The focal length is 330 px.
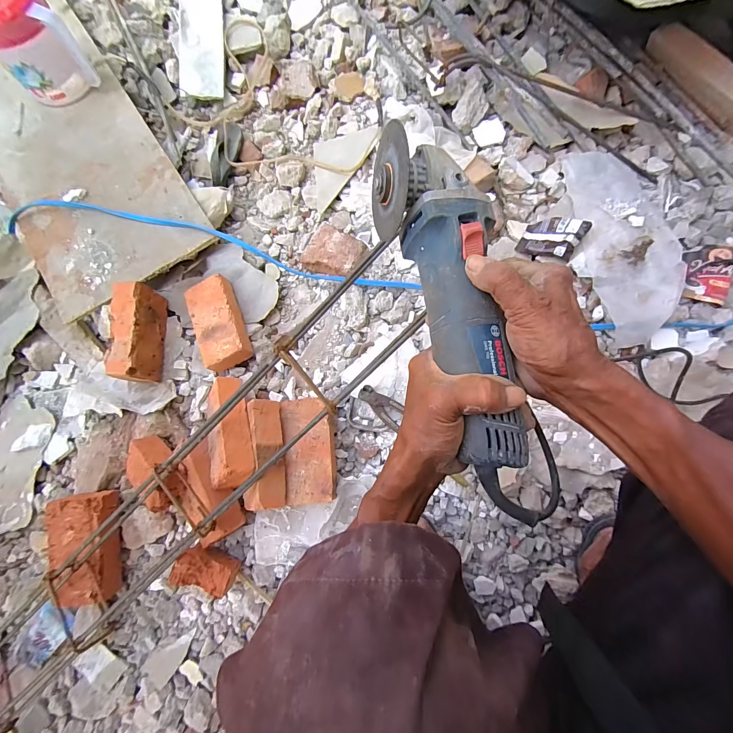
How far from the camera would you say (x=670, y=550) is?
0.245m

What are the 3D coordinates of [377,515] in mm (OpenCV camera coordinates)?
(9, 124, 277)

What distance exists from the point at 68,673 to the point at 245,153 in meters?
0.973

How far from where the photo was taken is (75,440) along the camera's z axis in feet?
1.971

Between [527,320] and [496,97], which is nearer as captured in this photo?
[527,320]

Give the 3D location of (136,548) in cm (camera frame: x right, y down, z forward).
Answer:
(-38.4, 30.5, 55.9)

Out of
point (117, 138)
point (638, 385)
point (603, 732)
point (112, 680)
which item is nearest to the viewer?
point (638, 385)

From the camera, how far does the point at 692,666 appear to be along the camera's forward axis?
226 millimetres

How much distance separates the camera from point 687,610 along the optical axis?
233 millimetres

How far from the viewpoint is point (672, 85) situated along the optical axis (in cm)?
58.4

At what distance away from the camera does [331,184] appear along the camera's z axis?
628mm

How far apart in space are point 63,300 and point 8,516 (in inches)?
15.34

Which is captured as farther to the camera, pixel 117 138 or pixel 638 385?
pixel 117 138

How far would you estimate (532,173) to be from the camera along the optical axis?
23.80 inches

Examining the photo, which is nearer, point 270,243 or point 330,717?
point 330,717

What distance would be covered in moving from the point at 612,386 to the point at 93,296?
0.749 m

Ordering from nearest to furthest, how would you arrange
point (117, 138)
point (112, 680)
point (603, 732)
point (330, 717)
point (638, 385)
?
point (330, 717) → point (638, 385) → point (603, 732) → point (112, 680) → point (117, 138)

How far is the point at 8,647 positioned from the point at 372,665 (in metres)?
0.831

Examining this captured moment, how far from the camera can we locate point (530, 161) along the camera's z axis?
0.606 meters

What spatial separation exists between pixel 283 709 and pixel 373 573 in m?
0.051

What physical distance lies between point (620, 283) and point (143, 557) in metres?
0.903

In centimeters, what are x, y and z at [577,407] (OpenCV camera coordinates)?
(14.9, 2.9, 23.7)

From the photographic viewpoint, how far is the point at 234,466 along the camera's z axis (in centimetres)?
46.6
